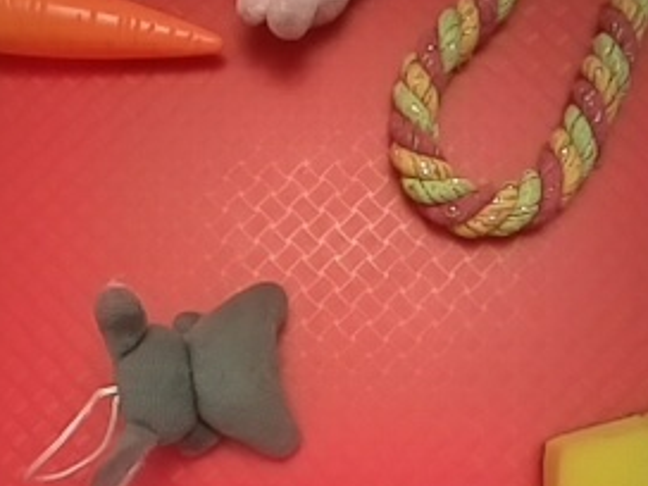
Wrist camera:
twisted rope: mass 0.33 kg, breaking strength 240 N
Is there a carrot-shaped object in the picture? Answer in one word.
Yes
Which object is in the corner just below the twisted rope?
A yellow object
I'm wondering how far the gray animal at (x=194, y=382) is from the surface at (x=522, y=232). Give it in centimeters.
approx. 13.2 centimeters
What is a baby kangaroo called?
A joey
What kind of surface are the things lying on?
A red surface with a woven pattern
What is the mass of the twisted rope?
The twisted rope has a mass of 0.33 kg.
Tell me the distance from the viewpoint to the gray animal at (x=194, y=382). Give it in centimeters.
approx. 24.8 centimeters
